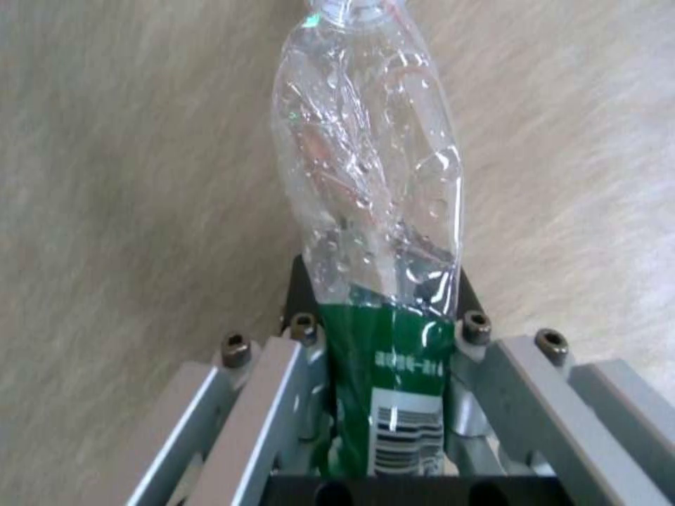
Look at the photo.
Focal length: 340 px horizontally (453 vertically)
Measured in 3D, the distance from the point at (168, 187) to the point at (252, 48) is 0.056 m.
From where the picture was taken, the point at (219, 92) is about 0.141 m away.
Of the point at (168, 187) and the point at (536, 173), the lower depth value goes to the point at (168, 187).
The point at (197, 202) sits 0.142 m from the camera.
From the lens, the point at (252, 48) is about 0.143 m away.
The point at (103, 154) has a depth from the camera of 0.129 m.
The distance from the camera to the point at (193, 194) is 0.141 m.
